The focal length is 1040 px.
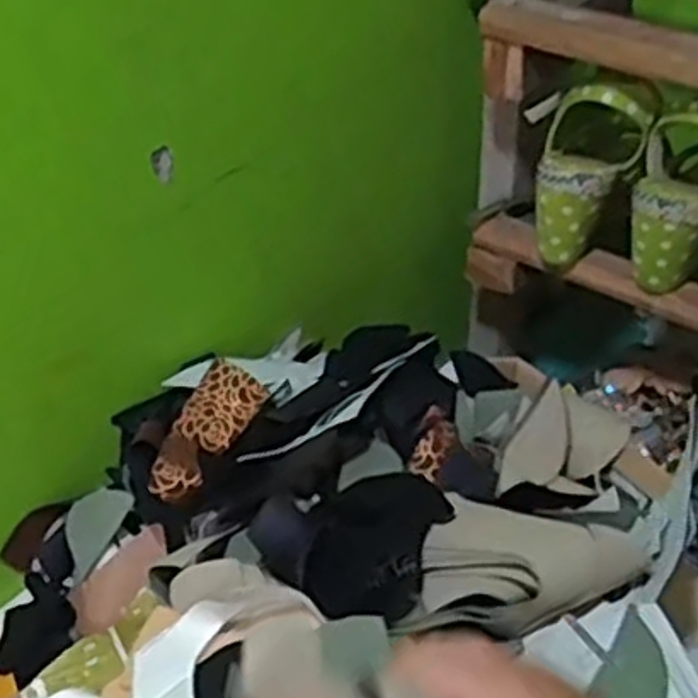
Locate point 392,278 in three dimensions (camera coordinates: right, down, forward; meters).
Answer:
(0.040, -0.066, 1.000)

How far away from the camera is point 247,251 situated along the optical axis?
2.735 ft

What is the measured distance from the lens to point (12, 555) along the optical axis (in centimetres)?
75.2

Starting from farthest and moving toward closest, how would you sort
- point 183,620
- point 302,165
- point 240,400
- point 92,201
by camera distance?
1. point 302,165
2. point 240,400
3. point 92,201
4. point 183,620

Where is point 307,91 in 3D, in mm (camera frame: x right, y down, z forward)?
(-34, -201, 835)

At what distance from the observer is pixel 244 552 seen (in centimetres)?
63.2

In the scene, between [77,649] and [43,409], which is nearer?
[77,649]

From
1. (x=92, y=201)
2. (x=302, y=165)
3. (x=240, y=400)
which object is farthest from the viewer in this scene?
(x=302, y=165)

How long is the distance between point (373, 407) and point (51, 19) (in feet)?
1.050

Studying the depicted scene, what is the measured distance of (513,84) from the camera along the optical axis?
0.873 metres

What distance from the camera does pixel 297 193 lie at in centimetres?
85.8

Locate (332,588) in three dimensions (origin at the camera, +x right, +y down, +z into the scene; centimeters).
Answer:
(-0.9, 13.8, 58.9)

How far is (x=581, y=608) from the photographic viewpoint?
60.6cm

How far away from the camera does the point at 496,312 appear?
1.235 metres

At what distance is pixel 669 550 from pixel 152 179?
41.6 cm

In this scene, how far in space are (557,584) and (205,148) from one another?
39.7 centimetres

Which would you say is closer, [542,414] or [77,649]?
[77,649]

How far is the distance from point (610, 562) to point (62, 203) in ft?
1.330

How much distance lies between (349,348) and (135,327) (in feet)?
0.544

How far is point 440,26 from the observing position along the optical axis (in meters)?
0.931

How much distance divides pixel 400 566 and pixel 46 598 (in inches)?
11.83

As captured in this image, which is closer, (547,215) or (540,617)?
(540,617)

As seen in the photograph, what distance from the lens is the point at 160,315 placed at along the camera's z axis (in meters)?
0.778
